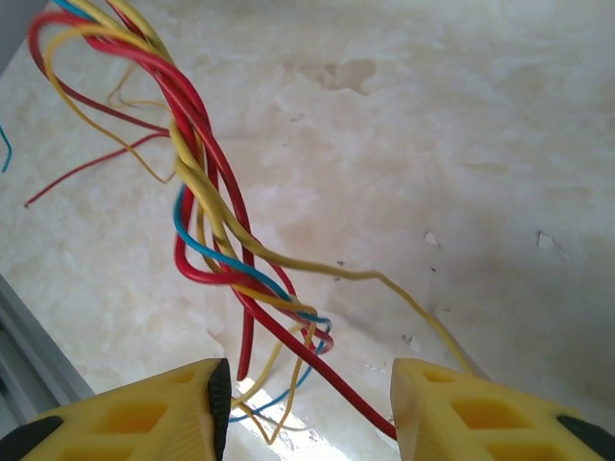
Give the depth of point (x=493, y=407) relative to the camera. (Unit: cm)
Approx. 7.0 cm
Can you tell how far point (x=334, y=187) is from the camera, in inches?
Approx. 9.1 in
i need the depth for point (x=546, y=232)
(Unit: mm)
Approx. 175 mm
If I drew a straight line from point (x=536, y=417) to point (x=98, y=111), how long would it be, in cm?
Approx. 42.6 cm
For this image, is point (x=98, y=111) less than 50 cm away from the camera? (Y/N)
Y
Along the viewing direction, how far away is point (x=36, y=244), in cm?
Approx. 35.0 cm
